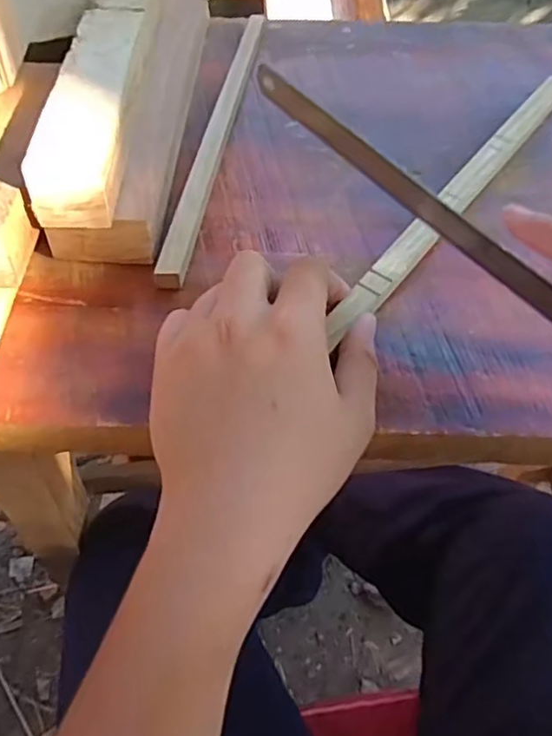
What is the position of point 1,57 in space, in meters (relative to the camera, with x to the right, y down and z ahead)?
(-0.154, -0.174, 0.322)

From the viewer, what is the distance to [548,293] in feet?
0.857

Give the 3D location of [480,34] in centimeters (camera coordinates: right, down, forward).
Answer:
(17.5, -28.7, 51.3)

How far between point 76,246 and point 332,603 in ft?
3.015

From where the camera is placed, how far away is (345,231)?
1.203ft

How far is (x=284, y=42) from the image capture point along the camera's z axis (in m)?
0.485

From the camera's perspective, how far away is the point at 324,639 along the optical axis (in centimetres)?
107.3

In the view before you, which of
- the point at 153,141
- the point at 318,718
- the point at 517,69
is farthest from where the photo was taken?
the point at 318,718

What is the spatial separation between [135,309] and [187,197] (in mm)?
82

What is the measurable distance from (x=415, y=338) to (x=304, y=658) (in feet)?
2.877

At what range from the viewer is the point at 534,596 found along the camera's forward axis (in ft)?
1.878

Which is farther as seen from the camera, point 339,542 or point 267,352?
point 339,542

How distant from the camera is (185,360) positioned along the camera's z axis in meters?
0.265

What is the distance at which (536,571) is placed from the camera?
0.588 meters

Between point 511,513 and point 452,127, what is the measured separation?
37.2 cm

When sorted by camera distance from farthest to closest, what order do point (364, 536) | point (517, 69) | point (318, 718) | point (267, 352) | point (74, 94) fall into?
point (364, 536) → point (318, 718) → point (517, 69) → point (74, 94) → point (267, 352)

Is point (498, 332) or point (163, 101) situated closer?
point (498, 332)

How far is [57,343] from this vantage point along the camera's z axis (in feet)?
1.013

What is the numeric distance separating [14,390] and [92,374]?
37 mm

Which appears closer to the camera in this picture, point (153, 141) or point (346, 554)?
point (153, 141)

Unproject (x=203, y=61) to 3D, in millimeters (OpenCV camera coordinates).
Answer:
(-57, -241, 459)

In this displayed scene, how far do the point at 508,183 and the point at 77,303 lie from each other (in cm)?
27.9

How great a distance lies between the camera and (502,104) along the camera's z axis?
17.45 inches
